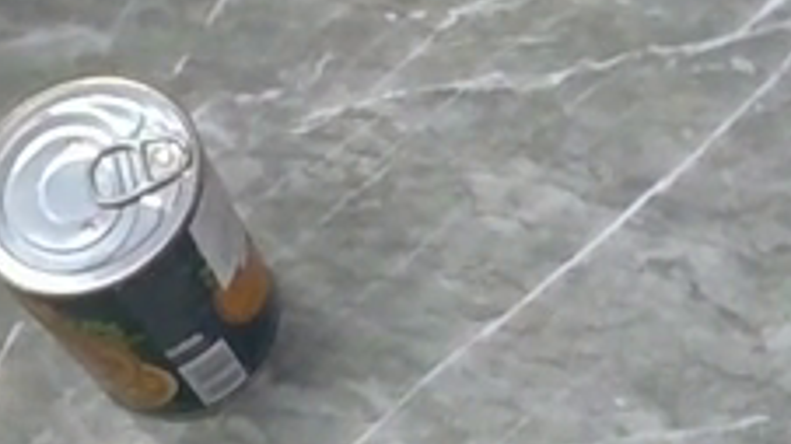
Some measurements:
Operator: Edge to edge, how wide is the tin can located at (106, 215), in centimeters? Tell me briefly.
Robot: The tin can located at (106, 215) is approximately 6.6 centimeters in width.
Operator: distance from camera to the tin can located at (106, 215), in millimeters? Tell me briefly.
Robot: From the viewpoint of this photo, the tin can located at (106, 215) is 398 millimeters away.
